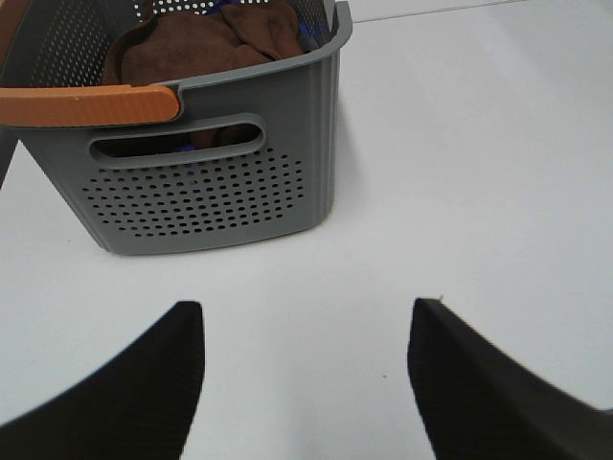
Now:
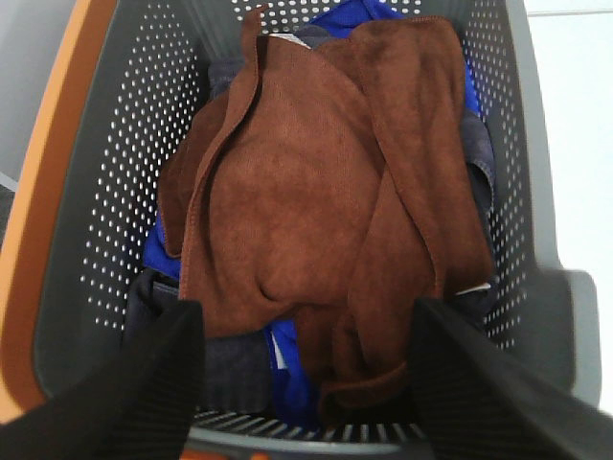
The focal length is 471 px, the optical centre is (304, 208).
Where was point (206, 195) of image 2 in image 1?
[118, 62]
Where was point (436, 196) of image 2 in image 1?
[281, 56]
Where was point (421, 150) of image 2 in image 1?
[271, 44]
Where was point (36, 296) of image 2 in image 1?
out of view
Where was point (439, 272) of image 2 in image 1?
hidden
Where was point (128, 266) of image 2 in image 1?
hidden
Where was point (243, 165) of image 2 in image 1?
[145, 47]
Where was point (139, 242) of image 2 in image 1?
hidden
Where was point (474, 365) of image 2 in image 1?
on the gripper
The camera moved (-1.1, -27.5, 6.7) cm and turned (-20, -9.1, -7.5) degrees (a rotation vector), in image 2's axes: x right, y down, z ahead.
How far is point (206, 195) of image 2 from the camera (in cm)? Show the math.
Match in image 1: (118, 62)
Lens distortion: small
Corrected for the turn = (118, 62) rotated by (20, 9.1, 7.5) degrees = (207, -159)
Disparity in y = -159 - 195 = -354 px
Pixels from centre = -159 - 208 = -367 px
Depth = (focal length · move down - pixels from centre · move ahead) / disparity = (471 · (-27.5) - (-367) · 6.7) / (-354) = (-12952.5 - (-2458.9)) / (-354) = -10493.6 / (-354) = 29.6 cm
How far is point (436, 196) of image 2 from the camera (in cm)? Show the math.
Match in image 1: (281, 56)
Lens distortion: small
Corrected for the turn = (281, 56) rotated by (20, 9.1, 7.5) degrees = (397, -158)
Disparity in y = -158 - 196 = -354 px
Pixels from centre = -158 - 208 = -366 px
Depth = (focal length · move down - pixels from centre · move ahead) / disparity = (471 · (-27.5) - (-366) · 6.7) / (-354) = (-12952.5 - (-2452.2)) / (-354) = -10500.3 / (-354) = 29.7 cm
